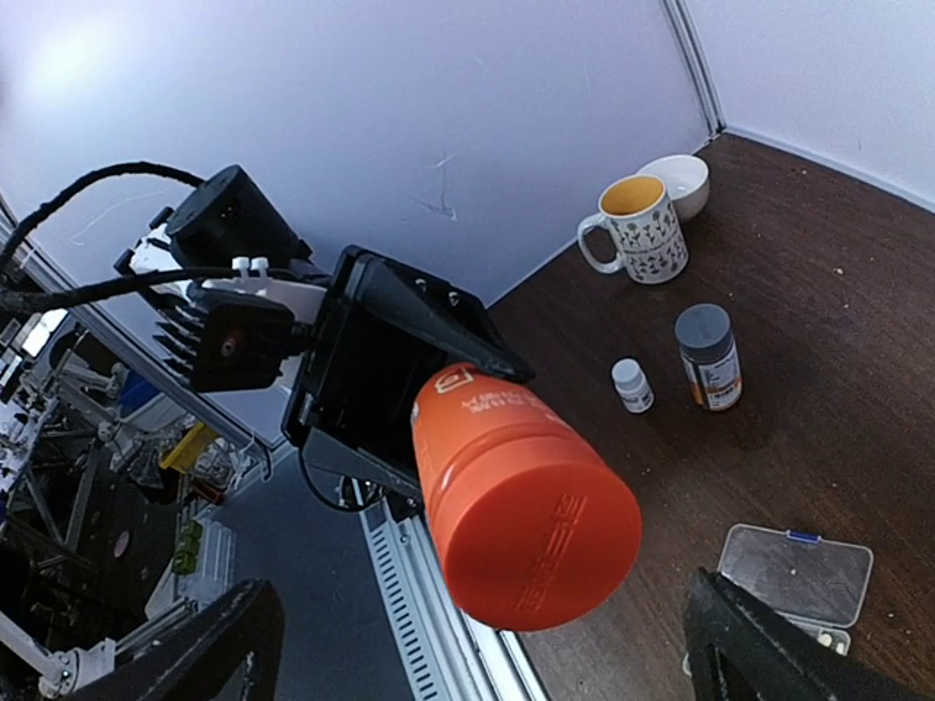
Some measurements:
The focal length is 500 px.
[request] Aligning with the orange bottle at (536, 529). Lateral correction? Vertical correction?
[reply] 0.5 in to the right, 0.2 in up
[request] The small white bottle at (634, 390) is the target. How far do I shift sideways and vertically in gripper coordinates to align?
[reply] 6.3 in to the right, 5.8 in down
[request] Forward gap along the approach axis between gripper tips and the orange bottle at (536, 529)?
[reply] 0.8 in
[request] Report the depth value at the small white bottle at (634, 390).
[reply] 19.1 in
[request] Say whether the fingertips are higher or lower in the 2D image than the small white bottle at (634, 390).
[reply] lower
